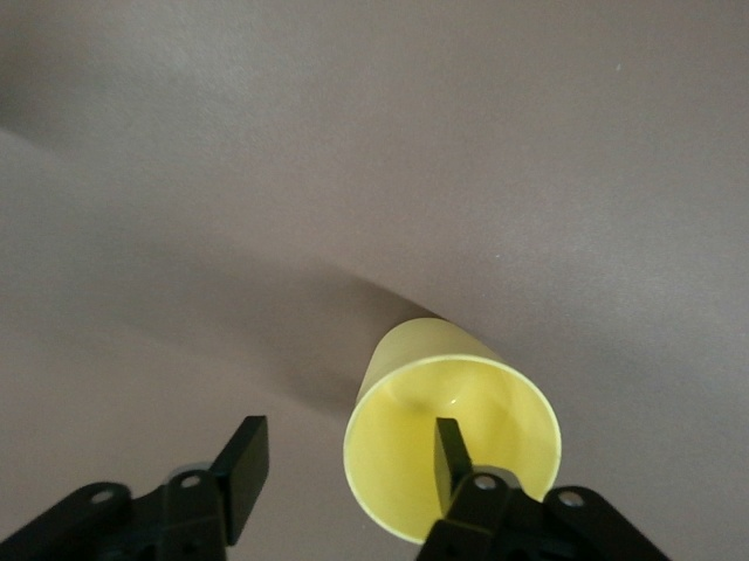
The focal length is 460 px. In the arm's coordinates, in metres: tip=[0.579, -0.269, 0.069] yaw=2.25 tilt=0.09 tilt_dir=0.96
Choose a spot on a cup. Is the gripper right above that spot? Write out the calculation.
Cup: at (389, 420)
Going straight down, the gripper lands at: (349, 456)
Error right in the picture ~ 0.017 m
Error up in the picture ~ -0.012 m (measured parallel to the ground, though from here the point appears above the landing spot)
Picture right, in the arm's axes = (cos(yaw), sin(yaw)) = (cos(2.25), sin(2.25)) = (-0.628, 0.778)
Picture up, in the arm's axes = (-sin(yaw), cos(yaw)) = (-0.778, -0.628)
Move = error right * picture right + error up * picture up = 0.017 * (-0.628, 0.778) + (-0.012) * (-0.778, -0.628) = (-0.001, 0.021) m
Target = tip + move = (0.579, -0.269) + (-0.001, 0.021) = (0.578, -0.248) m
Length of the move = sqrt((-0.001)**2 + 0.021**2) = 0.021 m
Lined up (within 0.02 m)? 0.021 >= 0.02, so no
